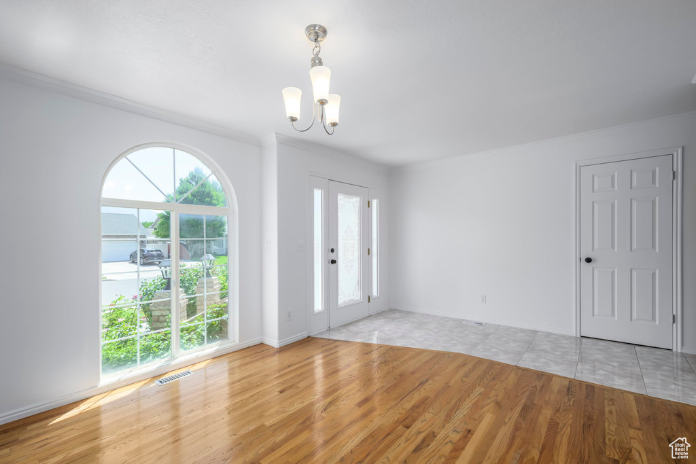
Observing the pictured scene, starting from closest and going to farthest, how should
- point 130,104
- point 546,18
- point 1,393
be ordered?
1. point 546,18
2. point 1,393
3. point 130,104

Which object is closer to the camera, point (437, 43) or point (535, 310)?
point (437, 43)

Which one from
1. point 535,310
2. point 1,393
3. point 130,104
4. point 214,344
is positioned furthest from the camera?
point 535,310

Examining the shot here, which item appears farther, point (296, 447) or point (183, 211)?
point (183, 211)

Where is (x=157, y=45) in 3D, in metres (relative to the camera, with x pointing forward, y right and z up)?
(2.10, -1.22, 1.19)

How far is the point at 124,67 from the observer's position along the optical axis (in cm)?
237

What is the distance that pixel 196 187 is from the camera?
141 inches

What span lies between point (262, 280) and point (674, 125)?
4937 millimetres

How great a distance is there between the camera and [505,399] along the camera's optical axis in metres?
2.61

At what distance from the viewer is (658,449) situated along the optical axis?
197 centimetres

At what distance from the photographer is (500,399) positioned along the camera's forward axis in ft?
8.55

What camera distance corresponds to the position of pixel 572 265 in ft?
13.6

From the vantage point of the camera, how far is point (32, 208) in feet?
8.23

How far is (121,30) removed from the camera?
77.0 inches

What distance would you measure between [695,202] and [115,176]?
577 cm

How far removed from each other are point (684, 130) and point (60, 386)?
635 cm

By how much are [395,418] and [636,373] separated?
239cm

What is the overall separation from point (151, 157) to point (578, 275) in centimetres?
504

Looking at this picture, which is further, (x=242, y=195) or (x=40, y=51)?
(x=242, y=195)

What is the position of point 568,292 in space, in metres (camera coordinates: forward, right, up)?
(4.16, 2.79, -0.77)

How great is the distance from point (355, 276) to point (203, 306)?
2298 millimetres

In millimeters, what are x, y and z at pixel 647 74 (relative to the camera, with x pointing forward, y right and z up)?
(2549, 2321, 1222)

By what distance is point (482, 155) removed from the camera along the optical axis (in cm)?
484
